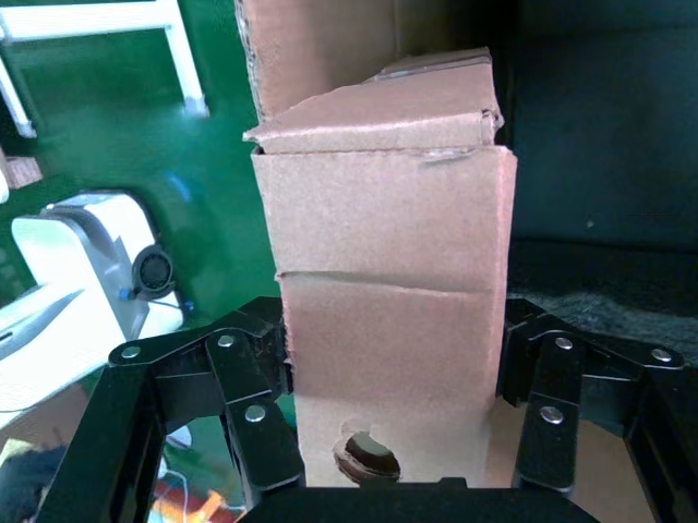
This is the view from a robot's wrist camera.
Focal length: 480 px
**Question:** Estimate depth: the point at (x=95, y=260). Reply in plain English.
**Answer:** The distance from the camera to the point at (x=95, y=260) is 59.6in.

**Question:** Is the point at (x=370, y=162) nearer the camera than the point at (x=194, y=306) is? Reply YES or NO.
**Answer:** YES.

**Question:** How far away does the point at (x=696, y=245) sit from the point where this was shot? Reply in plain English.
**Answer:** The distance between the lens and the point at (x=696, y=245) is 14.1in.

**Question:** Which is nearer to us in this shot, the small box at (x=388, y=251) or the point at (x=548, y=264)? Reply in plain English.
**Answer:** When the small box at (x=388, y=251) and the point at (x=548, y=264) are compared by distance to the camera, the closer is the small box at (x=388, y=251).

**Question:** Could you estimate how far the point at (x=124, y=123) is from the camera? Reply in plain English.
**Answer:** Measured from the camera, the point at (x=124, y=123) is 63.6in away.

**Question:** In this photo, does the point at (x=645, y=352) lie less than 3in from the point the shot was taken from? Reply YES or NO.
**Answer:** NO.

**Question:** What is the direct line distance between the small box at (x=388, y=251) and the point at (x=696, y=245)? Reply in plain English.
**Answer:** In the real scene, the small box at (x=388, y=251) and the point at (x=696, y=245) are separated by 13.8in, point to point.

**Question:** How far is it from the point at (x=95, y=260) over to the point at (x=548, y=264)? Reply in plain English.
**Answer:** The actual distance between the point at (x=95, y=260) and the point at (x=548, y=264) is close to 58.7in.

